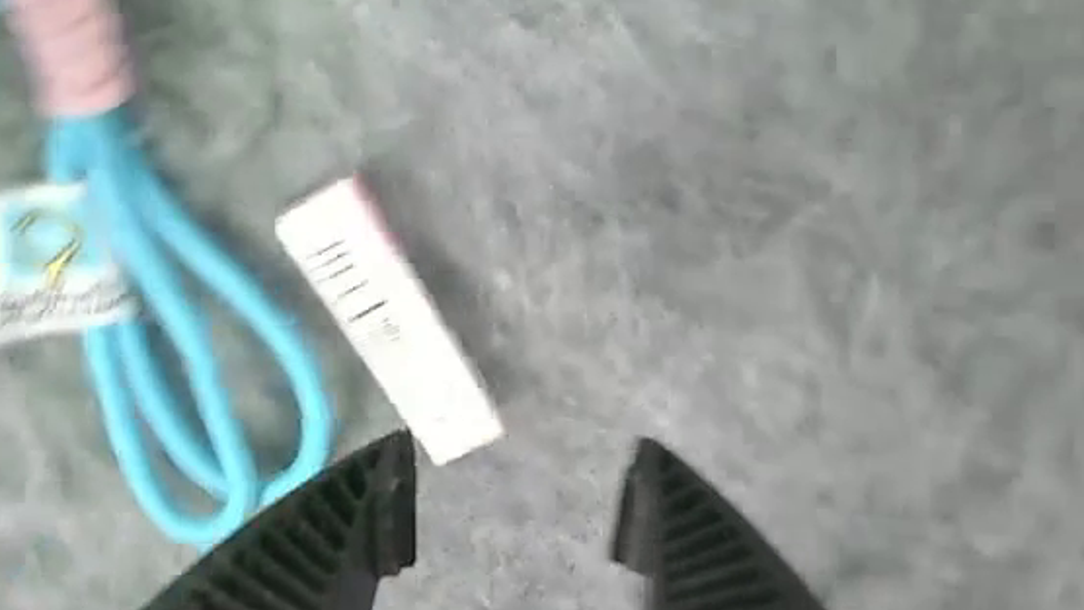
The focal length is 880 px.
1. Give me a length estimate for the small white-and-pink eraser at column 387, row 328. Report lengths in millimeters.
I make the small white-and-pink eraser at column 387, row 328 about 64 millimeters.
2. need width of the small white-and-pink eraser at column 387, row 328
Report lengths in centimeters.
I'd estimate 1.9 centimeters.
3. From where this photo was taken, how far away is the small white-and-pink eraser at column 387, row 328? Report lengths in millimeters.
Around 181 millimeters.
